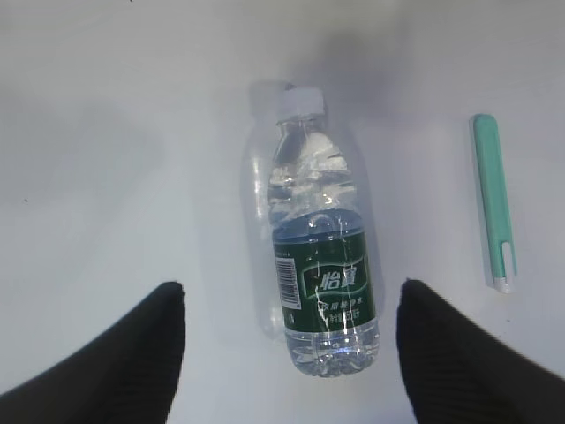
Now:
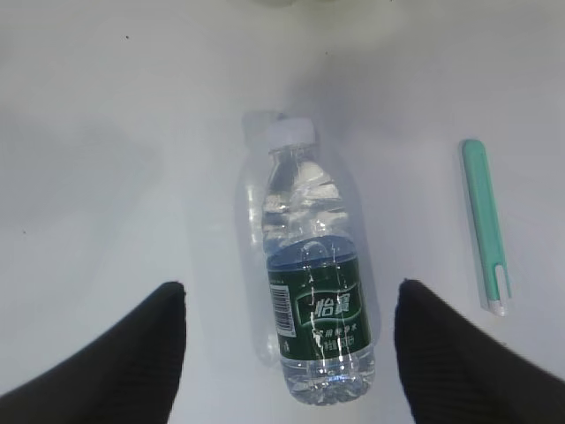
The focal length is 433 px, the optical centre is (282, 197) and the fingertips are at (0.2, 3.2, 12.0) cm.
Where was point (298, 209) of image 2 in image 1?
[304, 183]
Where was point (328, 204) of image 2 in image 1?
[336, 177]
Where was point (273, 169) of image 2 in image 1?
[280, 140]
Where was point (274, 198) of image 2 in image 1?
[281, 170]
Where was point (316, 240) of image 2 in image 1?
[323, 213]
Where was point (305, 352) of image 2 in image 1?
[309, 324]
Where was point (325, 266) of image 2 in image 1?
[331, 239]
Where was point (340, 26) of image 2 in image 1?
out of view
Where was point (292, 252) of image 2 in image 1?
[299, 225]
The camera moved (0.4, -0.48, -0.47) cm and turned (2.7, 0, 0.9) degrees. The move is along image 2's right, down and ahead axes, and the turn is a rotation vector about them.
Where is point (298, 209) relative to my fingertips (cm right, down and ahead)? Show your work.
Same point in image 1: (304, 183)
Lens distortion: small
Corrected for the turn = (304, 183) rotated by (-2.7, 0, -0.9) degrees = (304, 203)
Disparity in x = 304 - 298 = 6 px, too small to triangulate
Depth ~ 28.1 cm
Right of the camera = (x - centre x) * depth / focal length = (298 - 282) * 28.1 / 433 = 1.0 cm
Down from the camera = (y - centre y) * depth / focal length = (209 - 197) * 28.1 / 433 = 0.8 cm
Offset = (right, down, depth) - fingertips = (1.0, 0.8, 28.1) - (0.2, 3.2, 12.0) = (0.8, -2.4, 16.1) cm
Between the fingers? no
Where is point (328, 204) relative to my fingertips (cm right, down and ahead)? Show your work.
Same point in image 1: (336, 177)
Lens distortion: small
Corrected for the turn = (336, 177) rotated by (-2.7, 0, -0.9) degrees = (336, 197)
Disparity in x = 336 - 328 = 8 px, too small to triangulate
Depth ~ 27.9 cm
Right of the camera = (x - centre x) * depth / focal length = (328 - 282) * 27.9 / 433 = 3.0 cm
Down from the camera = (y - centre y) * depth / focal length = (204 - 197) * 27.9 / 433 = 0.5 cm
Offset = (right, down, depth) - fingertips = (3.0, 0.5, 27.9) - (0.2, 3.2, 12.0) = (2.8, -2.7, 15.9) cm
Between the fingers? no
